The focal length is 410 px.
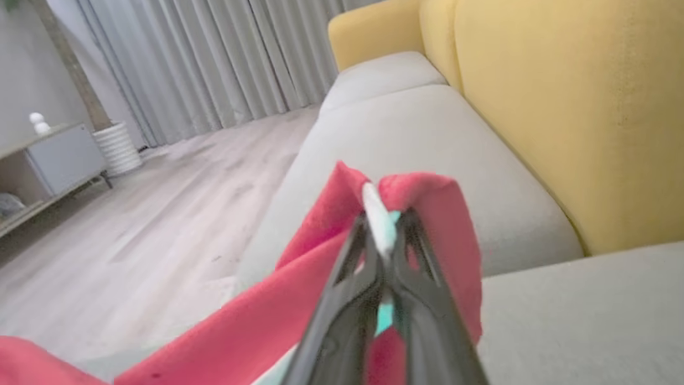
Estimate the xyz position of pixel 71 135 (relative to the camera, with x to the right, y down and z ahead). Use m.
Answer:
(-1.696, -0.360, 2.752)

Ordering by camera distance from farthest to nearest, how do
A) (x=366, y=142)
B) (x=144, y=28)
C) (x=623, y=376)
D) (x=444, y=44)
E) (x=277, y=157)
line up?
(x=144, y=28), (x=277, y=157), (x=444, y=44), (x=366, y=142), (x=623, y=376)

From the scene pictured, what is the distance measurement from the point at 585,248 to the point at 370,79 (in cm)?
154.8

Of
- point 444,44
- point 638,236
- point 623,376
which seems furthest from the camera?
point 444,44

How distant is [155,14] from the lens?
3.537 meters

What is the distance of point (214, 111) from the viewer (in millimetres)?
3860

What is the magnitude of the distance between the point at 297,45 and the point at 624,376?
3602 millimetres

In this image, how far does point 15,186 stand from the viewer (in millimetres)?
2531

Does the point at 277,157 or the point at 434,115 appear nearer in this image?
the point at 434,115

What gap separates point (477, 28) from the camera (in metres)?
1.074

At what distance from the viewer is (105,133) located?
312.4cm

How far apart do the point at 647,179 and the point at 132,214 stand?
2427 millimetres

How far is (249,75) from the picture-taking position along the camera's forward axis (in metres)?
3.696

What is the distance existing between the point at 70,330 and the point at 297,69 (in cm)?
273.1

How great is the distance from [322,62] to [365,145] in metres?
2.783

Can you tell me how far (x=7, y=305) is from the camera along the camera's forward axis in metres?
1.764

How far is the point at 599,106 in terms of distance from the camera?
0.488m

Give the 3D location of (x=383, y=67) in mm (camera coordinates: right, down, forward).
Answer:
(220, -658, 2165)

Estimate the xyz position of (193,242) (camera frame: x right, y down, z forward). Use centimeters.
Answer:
(-60.6, 20.7, 177.0)

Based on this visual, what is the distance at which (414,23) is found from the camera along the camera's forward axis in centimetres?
255.0

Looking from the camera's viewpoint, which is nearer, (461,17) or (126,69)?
(461,17)

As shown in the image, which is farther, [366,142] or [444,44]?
[444,44]

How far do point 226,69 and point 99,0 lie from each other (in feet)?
3.675
